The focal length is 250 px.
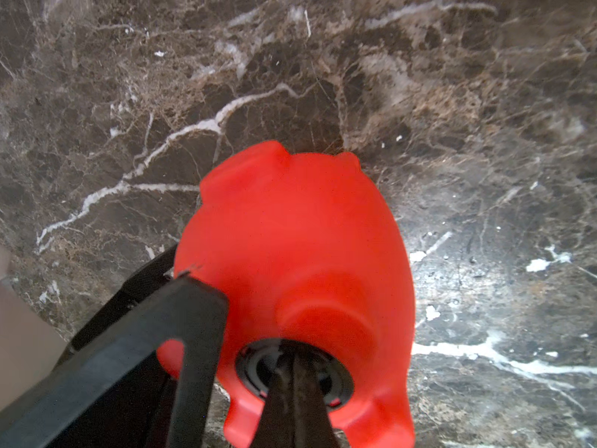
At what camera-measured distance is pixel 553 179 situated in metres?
0.134

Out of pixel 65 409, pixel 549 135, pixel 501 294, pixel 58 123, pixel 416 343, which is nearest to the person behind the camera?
pixel 65 409

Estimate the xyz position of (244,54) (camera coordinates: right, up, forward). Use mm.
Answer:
(-33, 98, 155)

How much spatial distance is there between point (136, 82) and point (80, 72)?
0.171 feet

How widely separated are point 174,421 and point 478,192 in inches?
6.73

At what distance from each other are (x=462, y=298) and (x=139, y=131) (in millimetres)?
253

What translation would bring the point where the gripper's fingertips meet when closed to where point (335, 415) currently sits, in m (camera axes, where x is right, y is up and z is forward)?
(0.015, -0.015, -0.003)

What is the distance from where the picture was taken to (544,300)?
0.496 feet

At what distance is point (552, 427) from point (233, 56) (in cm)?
31.0

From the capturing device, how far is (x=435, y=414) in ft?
0.629

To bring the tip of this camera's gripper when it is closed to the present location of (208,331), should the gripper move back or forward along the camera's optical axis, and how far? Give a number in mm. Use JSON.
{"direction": "back", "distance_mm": 22}

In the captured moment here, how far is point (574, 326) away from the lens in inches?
5.95

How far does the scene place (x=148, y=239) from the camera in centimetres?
21.5

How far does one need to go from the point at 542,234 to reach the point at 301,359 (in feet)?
0.496

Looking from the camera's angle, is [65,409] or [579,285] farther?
[579,285]

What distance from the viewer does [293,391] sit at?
74 millimetres

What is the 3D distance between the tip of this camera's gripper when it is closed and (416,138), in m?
0.128

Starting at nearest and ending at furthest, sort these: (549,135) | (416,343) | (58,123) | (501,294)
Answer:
(549,135) < (501,294) < (416,343) < (58,123)

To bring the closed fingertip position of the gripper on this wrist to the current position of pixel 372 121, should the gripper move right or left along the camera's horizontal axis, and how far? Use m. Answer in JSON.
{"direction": "right", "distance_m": 0.044}

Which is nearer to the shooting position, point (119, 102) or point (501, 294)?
point (501, 294)

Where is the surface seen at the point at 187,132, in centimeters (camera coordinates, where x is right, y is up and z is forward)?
(-8.0, 6.1, 17.9)

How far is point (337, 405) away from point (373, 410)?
0.49 inches

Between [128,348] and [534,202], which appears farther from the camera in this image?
[534,202]

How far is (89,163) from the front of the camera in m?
0.209

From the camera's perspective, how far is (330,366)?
3.16 inches

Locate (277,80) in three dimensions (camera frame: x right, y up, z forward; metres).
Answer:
(-0.013, 0.083, 0.155)

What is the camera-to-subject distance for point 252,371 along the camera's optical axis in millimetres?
89
